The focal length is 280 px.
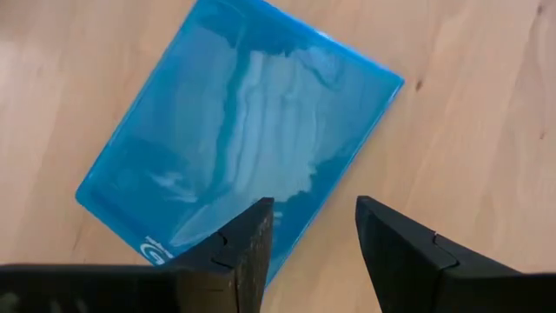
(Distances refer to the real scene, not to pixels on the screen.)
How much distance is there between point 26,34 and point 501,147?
33.7 centimetres

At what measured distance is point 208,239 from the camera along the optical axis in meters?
0.071

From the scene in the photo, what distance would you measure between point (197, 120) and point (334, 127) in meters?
0.087

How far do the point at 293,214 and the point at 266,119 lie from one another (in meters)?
0.061

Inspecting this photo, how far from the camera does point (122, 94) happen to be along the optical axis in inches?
7.76

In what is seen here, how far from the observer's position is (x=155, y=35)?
0.197m

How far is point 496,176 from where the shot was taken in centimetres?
16.1

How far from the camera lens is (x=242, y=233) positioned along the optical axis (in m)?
0.074

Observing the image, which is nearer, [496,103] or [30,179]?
[496,103]

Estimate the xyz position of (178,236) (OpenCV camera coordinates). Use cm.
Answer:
(-6.4, 4.8, 17.7)

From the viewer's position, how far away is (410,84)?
6.75 inches

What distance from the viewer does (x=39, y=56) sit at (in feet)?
0.684

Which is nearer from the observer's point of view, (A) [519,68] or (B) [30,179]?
(A) [519,68]

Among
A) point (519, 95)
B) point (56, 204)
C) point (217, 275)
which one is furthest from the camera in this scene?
point (56, 204)

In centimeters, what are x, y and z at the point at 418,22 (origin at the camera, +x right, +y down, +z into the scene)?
(8.6, -8.6, 17.4)

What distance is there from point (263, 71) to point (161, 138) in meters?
0.080

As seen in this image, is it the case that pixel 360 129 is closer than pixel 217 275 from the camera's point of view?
No

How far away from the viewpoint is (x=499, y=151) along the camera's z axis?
0.162m

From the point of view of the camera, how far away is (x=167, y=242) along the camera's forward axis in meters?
0.178

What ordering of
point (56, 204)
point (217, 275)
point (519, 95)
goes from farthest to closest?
point (56, 204), point (519, 95), point (217, 275)

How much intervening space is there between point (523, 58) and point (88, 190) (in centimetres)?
28.5

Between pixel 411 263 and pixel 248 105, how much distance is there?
5.45 inches

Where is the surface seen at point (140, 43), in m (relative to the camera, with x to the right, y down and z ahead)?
(-0.100, -0.082, 0.198)
